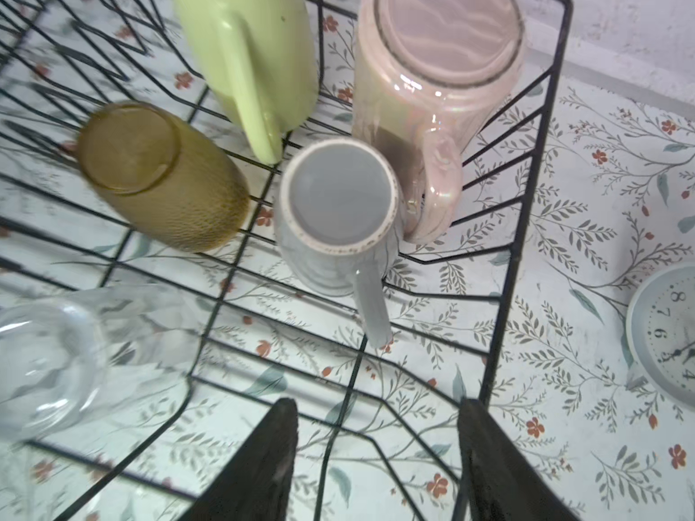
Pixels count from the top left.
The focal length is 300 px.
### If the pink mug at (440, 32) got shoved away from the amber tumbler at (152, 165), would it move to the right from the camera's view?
yes

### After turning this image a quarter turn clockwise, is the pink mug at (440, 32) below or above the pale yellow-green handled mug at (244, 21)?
below

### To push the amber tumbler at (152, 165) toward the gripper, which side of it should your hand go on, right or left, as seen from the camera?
left

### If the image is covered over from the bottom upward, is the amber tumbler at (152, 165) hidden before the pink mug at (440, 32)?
yes

